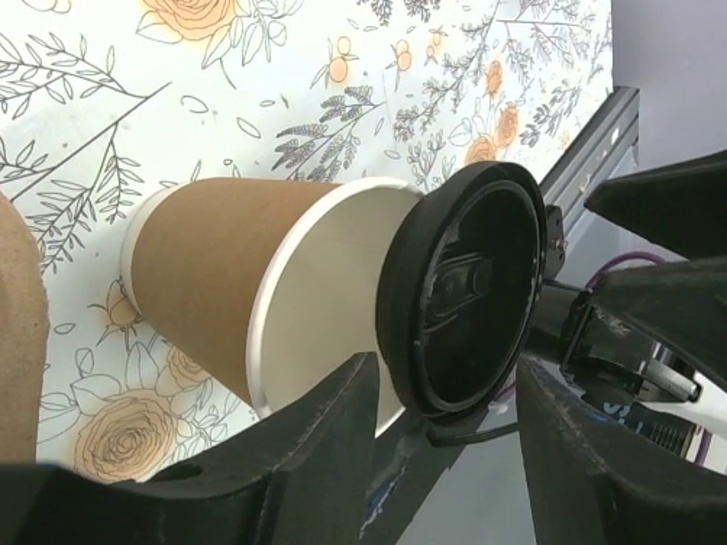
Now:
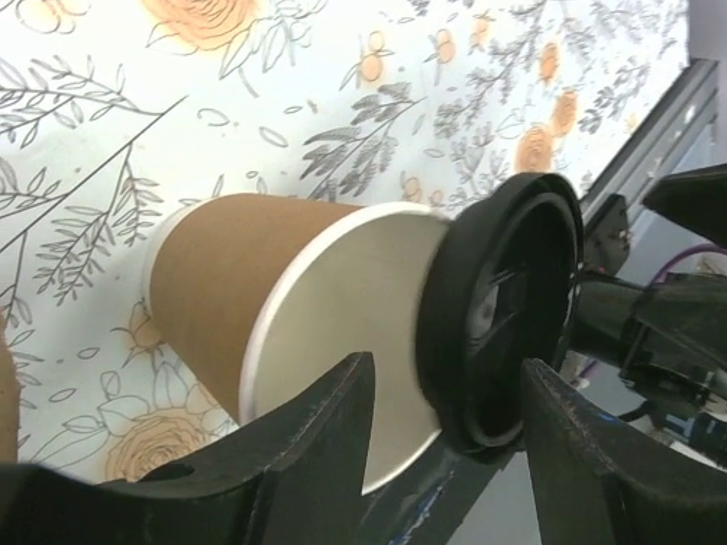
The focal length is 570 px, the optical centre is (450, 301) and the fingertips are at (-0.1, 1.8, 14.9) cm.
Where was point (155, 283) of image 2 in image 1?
[137, 259]
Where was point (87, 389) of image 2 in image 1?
[62, 365]
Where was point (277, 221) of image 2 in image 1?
[270, 193]
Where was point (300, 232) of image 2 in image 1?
[296, 201]
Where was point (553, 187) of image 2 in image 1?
[512, 174]
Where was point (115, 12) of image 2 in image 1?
out of view
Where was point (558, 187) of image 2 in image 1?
[516, 175]
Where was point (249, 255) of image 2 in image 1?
[247, 223]
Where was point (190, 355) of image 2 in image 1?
[178, 330]
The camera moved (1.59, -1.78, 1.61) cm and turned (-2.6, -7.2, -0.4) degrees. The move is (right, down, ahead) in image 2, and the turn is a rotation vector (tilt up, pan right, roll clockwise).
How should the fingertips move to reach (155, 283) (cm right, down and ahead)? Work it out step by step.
In image 1: (137, 259)
Lens distortion: small
With the camera's turn undone = (137, 259) rotated by (2.6, 7.2, 0.4) degrees = (224, 234)
Shift in x = 224 − 155 = 69 px
Pixels from centre = 224 − 450 = -226 px
Depth = (focal length × move right − pixels from centre × move ahead) ÷ shift = (570 × 1.59 − (-226) × 1.61) ÷ 69 = (906.3 − (-363.86)) ÷ 69 = 1270.16 ÷ 69 = 18.4 cm
Right of the camera = (x − centre x) × depth ÷ focal length = (155 − 450) × 18.4 ÷ 570 = -9.5 cm
Down from the camera = (y − centre y) × depth ÷ focal length = (283 − 301) × 18.4 ÷ 570 = -0.6 cm
From the fingertips = (right, down, depth) − fingertips = (-9.5, -0.6, 18.4) − (-0.1, 1.8, 14.9) = (-9.4, -2.4, 3.5) cm
Between the fingers? no
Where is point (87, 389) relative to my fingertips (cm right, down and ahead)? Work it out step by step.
In image 1: (62, 365)
Lens distortion: small
With the camera's turn undone = (62, 365) rotated by (2.6, 7.2, 0.4) degrees = (160, 333)
Shift in x = 160 − 87 = 73 px
Pixels from centre = 160 − 450 = -290 px
Depth = (focal length × move right − pixels from centre × move ahead) ÷ shift = (570 × 1.59 − (-290) × 1.61) ÷ 73 = (906.3 − (-466.9)) ÷ 73 = 1373.2 ÷ 73 = 18.8 cm
Right of the camera = (x − centre x) × depth ÷ focal length = (87 − 450) × 18.8 ÷ 570 = -12.0 cm
Down from the camera = (y − centre y) × depth ÷ focal length = (389 − 301) × 18.8 ÷ 570 = 2.9 cm
From the fingertips = (right, down, depth) − fingertips = (-12.0, 2.9, 18.8) − (-0.1, 1.8, 14.9) = (-11.9, 1.1, 3.9) cm
Between the fingers? no
